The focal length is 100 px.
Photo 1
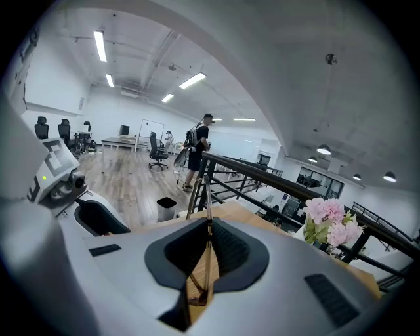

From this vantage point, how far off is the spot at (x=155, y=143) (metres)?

2.83 metres from the camera.

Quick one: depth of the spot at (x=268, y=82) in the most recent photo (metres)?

The spot at (x=268, y=82) in the most recent photo sits about 1.28 metres away.

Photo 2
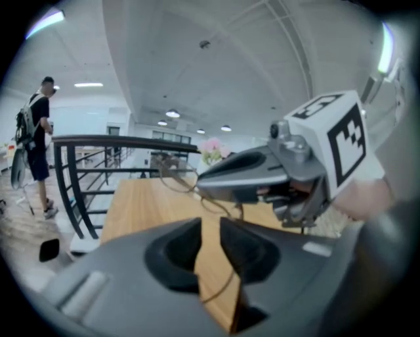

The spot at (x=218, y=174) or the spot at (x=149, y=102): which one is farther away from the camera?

I'd go with the spot at (x=149, y=102).

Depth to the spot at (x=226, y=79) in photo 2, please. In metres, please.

Roughly 2.57 metres.

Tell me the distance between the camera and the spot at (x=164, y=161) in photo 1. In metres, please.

Around 3.90 metres.

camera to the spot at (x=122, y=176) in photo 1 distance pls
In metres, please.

I'd say 1.81 metres.

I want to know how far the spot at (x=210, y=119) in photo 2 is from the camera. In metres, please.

5.71 metres, roughly.

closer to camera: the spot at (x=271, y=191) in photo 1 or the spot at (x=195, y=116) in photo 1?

It's the spot at (x=271, y=191) in photo 1.

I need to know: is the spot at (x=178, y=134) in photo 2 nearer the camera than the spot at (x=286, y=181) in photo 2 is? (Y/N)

N

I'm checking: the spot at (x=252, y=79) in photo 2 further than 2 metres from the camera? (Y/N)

Y

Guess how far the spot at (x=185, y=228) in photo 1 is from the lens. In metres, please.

The spot at (x=185, y=228) in photo 1 sits about 0.08 metres away.

